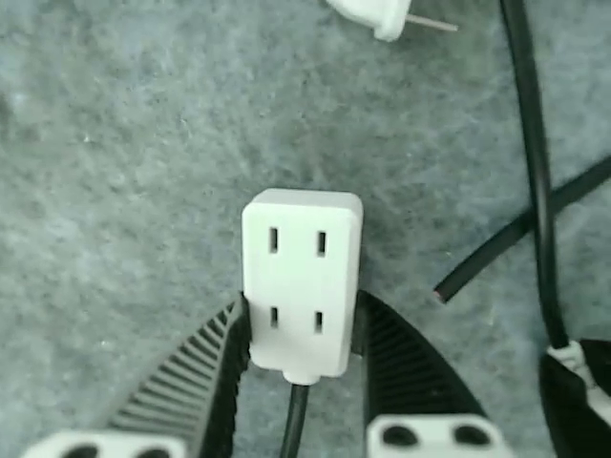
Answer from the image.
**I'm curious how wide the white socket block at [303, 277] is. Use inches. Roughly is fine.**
Around 1 inch across.

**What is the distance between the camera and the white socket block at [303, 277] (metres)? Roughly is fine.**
Somewhere near 0.11 metres.

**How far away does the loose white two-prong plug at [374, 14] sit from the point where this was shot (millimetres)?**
It's roughly 103 millimetres from the lens.

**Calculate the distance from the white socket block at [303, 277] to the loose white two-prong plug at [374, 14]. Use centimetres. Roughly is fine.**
That's roughly 7 centimetres.

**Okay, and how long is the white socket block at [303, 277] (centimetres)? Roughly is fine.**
Looks like 5 centimetres.

